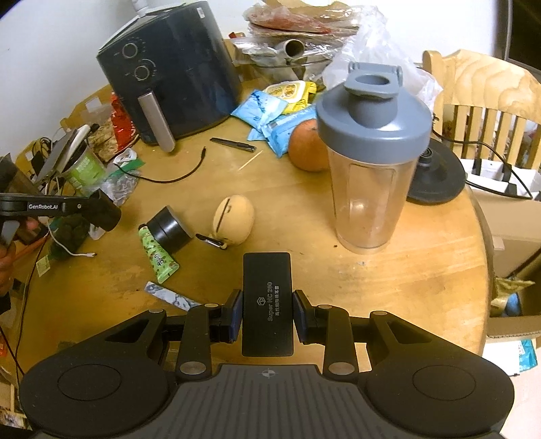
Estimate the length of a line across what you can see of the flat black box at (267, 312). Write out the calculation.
Real size: about 5.6 cm
Edge pixels: (267, 252), (267, 357)
Size in the image = 357 - 252 = 105 px
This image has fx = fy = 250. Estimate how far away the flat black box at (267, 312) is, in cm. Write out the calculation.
Depth = focal length * real size / size in the image = 250 * 5.6 / 105 = 13.3 cm
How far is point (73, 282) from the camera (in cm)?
29.6
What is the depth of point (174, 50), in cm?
31.2
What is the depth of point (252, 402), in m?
0.046
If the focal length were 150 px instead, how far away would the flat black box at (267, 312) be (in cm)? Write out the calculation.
Depth = focal length * real size / size in the image = 150 * 5.6 / 105 = 8.0 cm
